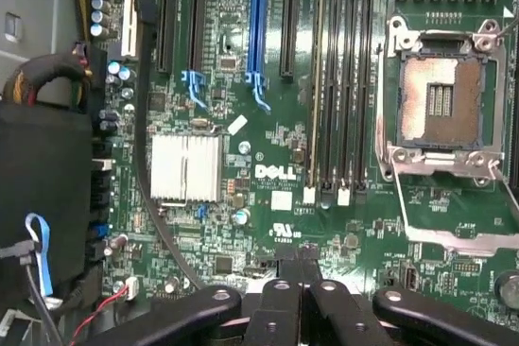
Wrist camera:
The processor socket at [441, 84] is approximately 4.9 cm in width.
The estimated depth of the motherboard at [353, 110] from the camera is 23.3 cm.
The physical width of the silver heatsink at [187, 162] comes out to 4.5 cm.
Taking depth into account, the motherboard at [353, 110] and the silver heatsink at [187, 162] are 10.9 cm apart.
